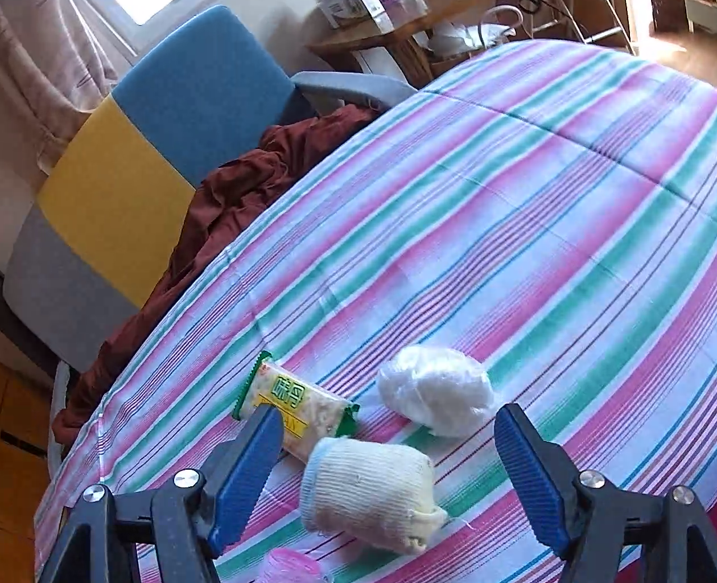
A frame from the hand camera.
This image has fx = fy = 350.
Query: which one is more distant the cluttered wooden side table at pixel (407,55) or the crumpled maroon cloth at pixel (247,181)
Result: cluttered wooden side table
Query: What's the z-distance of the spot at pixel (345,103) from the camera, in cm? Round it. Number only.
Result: 60
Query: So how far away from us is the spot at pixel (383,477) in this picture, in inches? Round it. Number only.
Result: 6
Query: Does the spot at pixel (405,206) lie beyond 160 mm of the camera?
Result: Yes
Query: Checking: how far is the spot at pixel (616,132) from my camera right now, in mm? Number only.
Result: 224
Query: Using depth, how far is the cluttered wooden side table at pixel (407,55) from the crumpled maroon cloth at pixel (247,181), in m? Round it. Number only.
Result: 0.48
